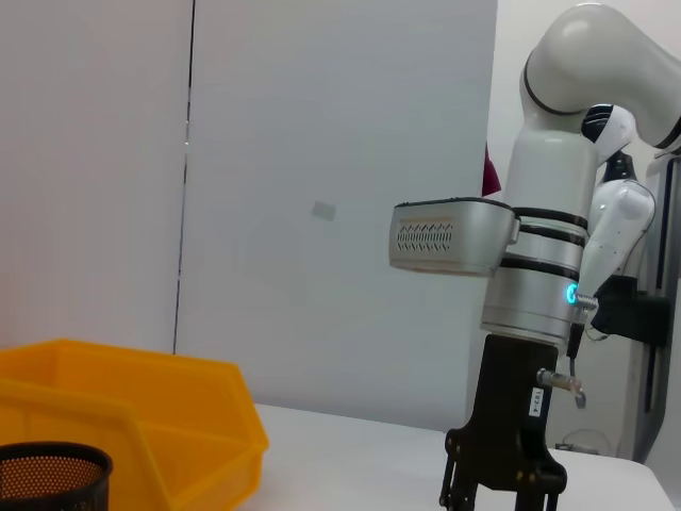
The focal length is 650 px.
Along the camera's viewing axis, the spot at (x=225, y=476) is 462 millimeters out.
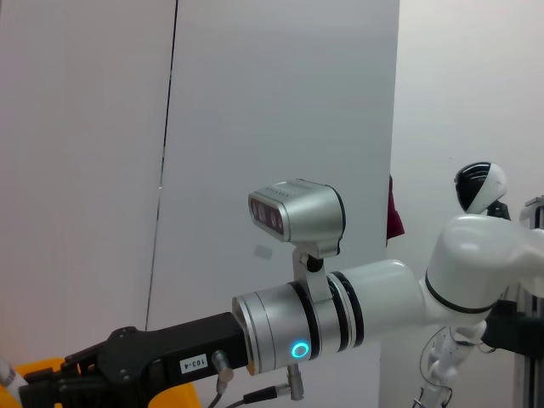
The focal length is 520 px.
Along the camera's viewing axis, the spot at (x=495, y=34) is 2486 millimeters out.
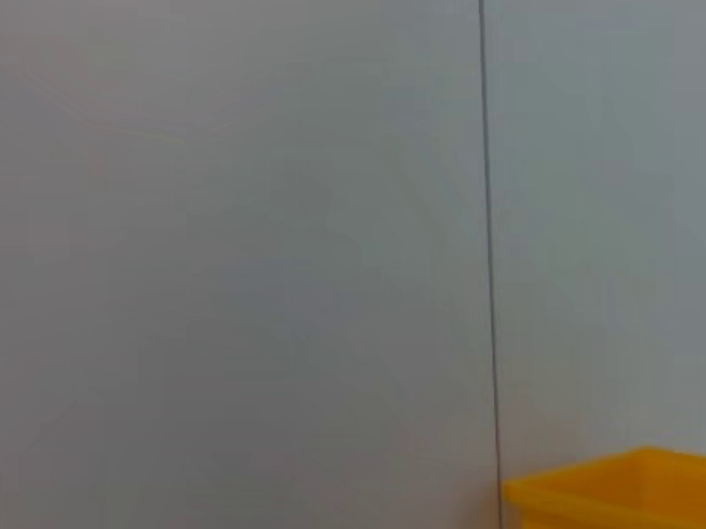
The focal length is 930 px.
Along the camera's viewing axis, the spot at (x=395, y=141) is 523 millimeters out.
